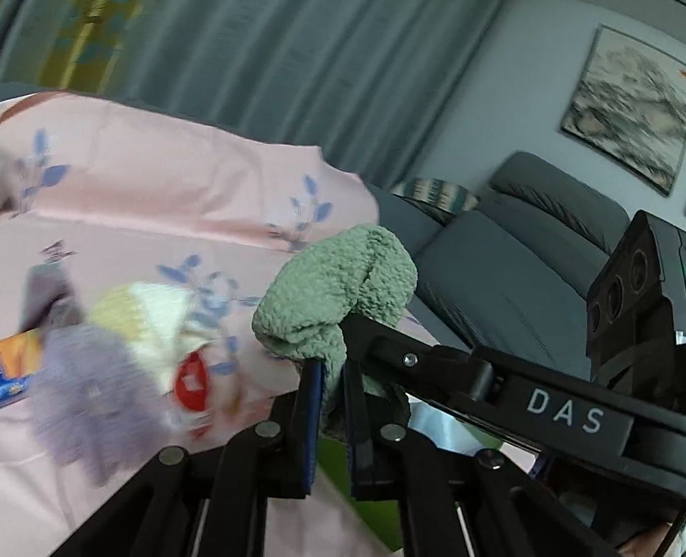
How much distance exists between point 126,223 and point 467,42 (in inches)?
65.64

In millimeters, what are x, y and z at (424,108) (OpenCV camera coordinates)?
(401, -839, 1350)

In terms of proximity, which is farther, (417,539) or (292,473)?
(292,473)

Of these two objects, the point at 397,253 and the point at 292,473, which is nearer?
the point at 292,473

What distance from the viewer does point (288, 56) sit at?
892mm

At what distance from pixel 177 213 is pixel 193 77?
0.575 meters

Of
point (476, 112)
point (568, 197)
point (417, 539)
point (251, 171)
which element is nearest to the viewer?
point (417, 539)

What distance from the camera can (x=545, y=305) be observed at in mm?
755

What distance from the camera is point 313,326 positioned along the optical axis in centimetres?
11.9

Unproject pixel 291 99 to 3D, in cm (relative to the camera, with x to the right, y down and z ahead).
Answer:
(-18.2, -64.5, 99.1)

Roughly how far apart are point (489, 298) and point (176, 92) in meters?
1.138

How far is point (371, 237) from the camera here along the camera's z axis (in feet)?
0.462

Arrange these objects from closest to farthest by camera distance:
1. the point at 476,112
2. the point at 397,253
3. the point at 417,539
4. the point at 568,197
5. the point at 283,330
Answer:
the point at 417,539
the point at 283,330
the point at 397,253
the point at 568,197
the point at 476,112

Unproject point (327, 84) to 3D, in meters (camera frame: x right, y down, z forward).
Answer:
(-0.059, -0.750, 1.051)

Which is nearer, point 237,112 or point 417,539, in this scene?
point 417,539

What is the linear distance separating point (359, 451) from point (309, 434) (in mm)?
14

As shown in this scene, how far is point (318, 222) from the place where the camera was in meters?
0.725

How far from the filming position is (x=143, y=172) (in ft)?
1.552

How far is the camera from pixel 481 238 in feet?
3.051

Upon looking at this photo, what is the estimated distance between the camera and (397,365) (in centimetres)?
10.0

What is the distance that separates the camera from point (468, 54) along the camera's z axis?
3.952ft

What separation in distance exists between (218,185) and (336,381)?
58.0 cm

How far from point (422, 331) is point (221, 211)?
0.525 m
